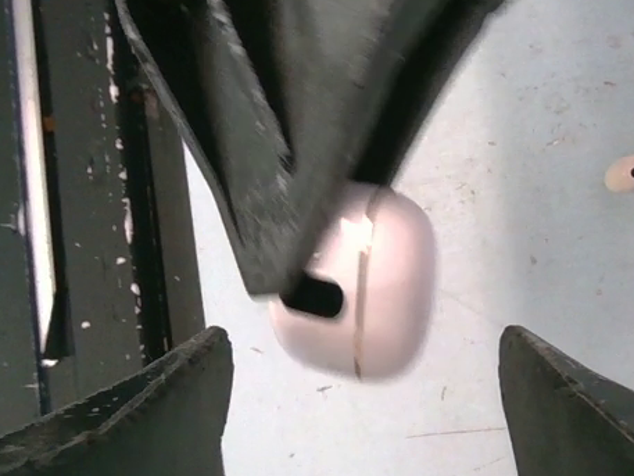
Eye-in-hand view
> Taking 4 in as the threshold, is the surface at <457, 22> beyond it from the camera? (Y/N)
Y
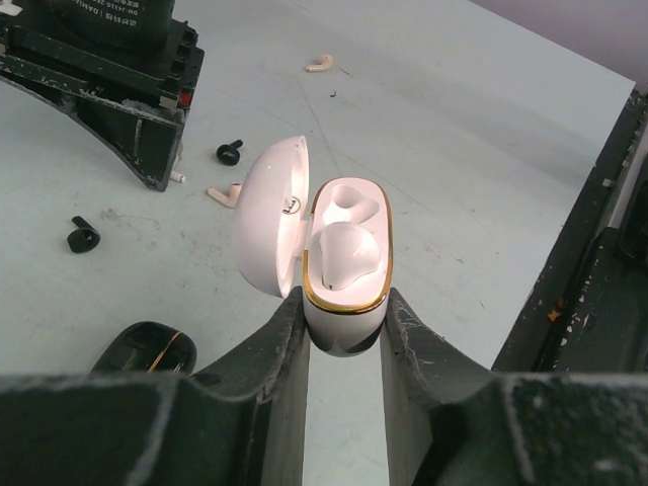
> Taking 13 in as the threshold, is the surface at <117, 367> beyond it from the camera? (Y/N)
N
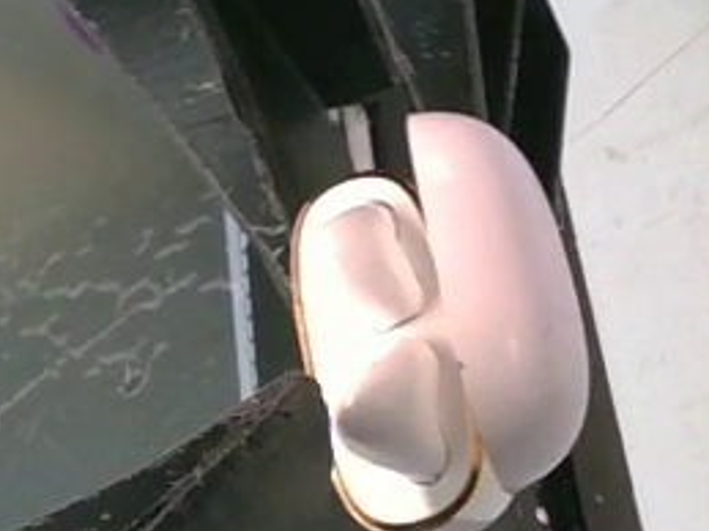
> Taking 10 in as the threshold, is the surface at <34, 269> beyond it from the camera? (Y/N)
Y
